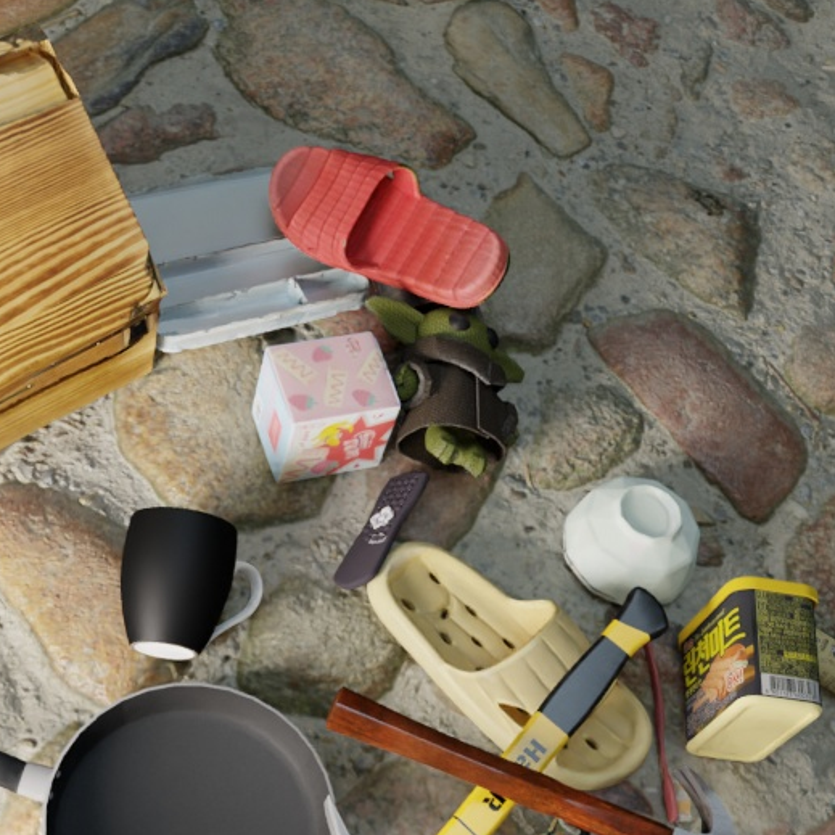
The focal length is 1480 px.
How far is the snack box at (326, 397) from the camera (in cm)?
121.2
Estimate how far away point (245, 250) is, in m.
1.30
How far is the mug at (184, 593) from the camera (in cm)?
112.1
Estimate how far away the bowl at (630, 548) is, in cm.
123.0
